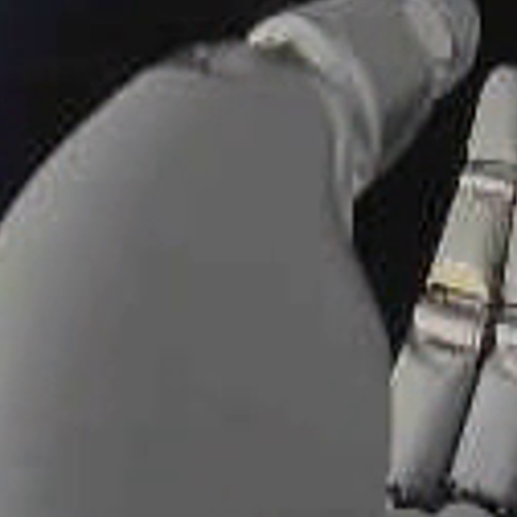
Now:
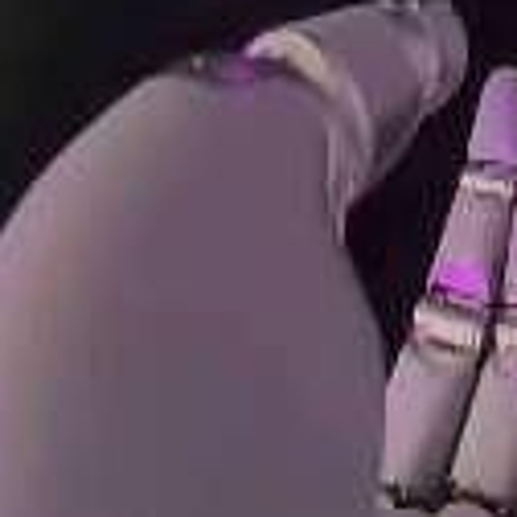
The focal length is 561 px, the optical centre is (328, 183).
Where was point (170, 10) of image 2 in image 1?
out of view
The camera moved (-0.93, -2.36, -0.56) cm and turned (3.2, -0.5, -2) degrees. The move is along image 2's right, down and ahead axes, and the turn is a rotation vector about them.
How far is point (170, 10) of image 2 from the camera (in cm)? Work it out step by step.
In image 1: out of view, so can't triangulate
Depth by eye ≈ 91.7 cm
